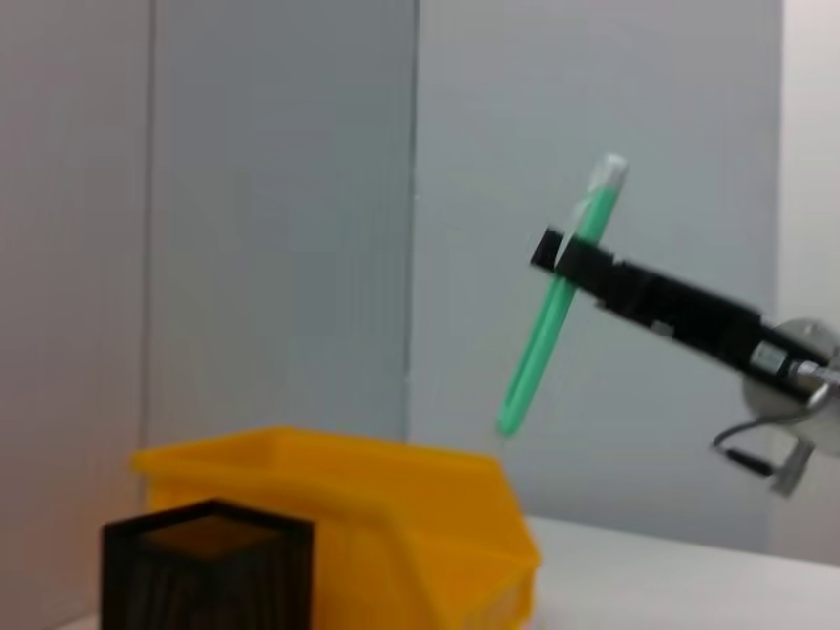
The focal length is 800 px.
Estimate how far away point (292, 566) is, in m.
0.378
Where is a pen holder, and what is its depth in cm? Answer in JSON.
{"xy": [211, 571], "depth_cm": 33.7}
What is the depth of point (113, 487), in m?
0.561
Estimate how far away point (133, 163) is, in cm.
56.8
